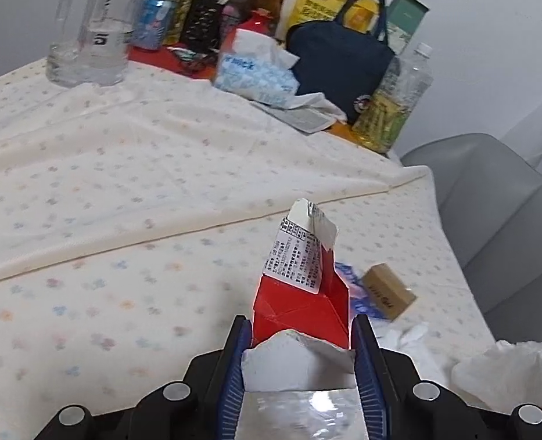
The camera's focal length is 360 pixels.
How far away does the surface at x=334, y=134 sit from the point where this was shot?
It's roughly 63.8 cm from the lens.
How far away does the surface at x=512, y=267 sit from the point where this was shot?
It's roughly 56.1 cm from the lens.
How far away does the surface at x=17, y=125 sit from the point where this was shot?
It's roughly 27.9 cm from the lens.
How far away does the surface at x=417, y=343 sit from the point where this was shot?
It's roughly 25.0 cm from the lens.
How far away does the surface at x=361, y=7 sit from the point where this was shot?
It's roughly 71.3 cm from the lens.
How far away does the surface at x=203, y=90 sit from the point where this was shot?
It's roughly 51.9 cm from the lens.
